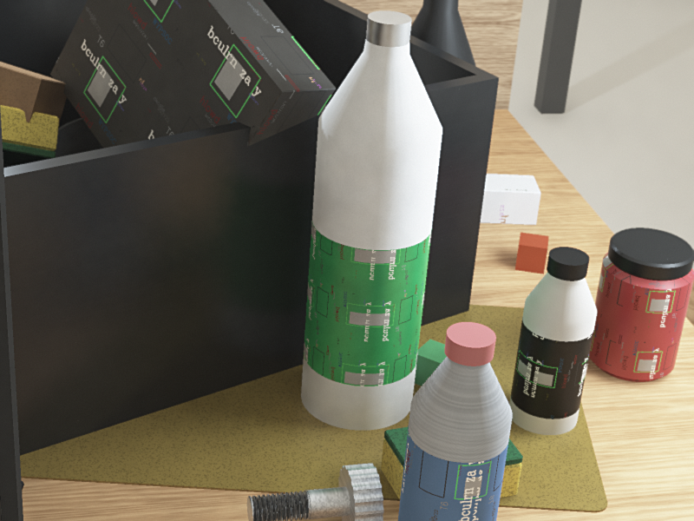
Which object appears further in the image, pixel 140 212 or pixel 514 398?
pixel 514 398

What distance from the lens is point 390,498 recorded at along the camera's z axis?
94.2 centimetres

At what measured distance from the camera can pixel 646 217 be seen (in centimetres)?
282.2

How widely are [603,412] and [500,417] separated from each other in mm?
274

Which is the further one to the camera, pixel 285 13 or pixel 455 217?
pixel 285 13

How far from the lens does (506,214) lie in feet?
4.420

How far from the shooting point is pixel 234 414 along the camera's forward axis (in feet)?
3.344

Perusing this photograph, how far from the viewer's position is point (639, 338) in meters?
1.078

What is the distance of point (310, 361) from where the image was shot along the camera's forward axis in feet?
3.317

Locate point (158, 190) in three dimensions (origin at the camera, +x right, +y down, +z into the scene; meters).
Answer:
(-0.132, -0.049, 0.929)

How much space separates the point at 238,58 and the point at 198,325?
0.203m

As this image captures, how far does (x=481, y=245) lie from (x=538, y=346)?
32.3cm

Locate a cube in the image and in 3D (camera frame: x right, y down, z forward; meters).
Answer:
(532, 253), at (0.175, -0.007, 1.254)

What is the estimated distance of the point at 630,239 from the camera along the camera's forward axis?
108.7 cm

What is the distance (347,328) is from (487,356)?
194mm

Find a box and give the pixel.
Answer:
(186,69)

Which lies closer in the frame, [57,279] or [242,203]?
[57,279]

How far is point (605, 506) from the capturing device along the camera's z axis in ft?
3.118

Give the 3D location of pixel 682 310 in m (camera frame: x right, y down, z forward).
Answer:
(0.272, 0.041, 1.078)
